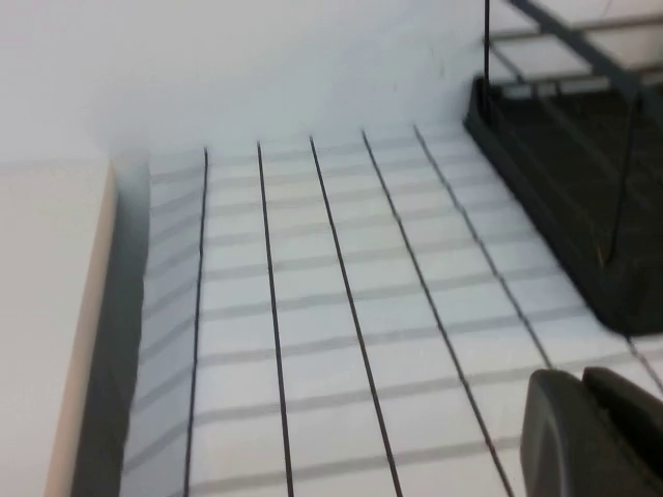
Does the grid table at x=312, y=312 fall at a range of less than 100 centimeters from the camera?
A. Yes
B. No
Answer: A
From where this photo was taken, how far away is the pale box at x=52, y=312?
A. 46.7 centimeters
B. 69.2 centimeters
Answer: A
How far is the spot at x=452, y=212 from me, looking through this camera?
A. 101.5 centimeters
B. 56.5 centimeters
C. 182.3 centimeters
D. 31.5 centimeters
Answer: B
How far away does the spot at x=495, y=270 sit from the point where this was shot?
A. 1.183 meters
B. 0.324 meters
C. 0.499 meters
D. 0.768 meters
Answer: C
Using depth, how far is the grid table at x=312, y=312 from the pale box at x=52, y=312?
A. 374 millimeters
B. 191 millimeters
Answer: B
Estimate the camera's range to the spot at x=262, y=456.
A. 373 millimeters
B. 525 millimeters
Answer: A
